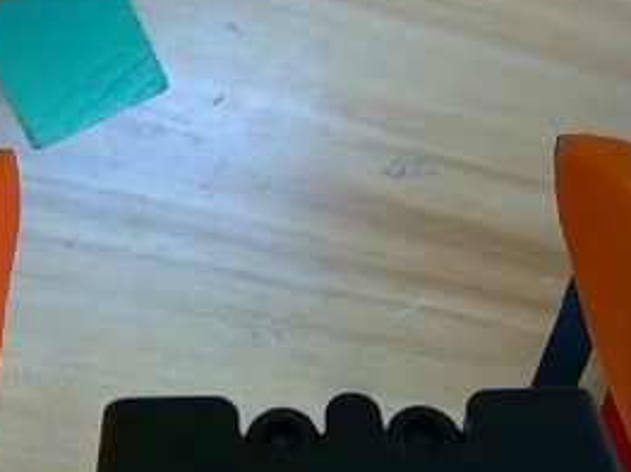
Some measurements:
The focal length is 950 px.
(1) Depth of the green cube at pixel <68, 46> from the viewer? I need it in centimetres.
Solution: Maybe 23.8 centimetres.
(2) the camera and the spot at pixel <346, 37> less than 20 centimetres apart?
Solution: No
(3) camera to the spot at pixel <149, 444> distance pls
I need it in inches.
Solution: 3.1 inches, roughly.
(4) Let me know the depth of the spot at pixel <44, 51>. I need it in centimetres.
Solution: Close to 23.7 centimetres.
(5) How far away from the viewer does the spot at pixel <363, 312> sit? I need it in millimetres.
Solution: About 342 millimetres from the camera.
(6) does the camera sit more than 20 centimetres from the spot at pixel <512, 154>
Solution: Yes
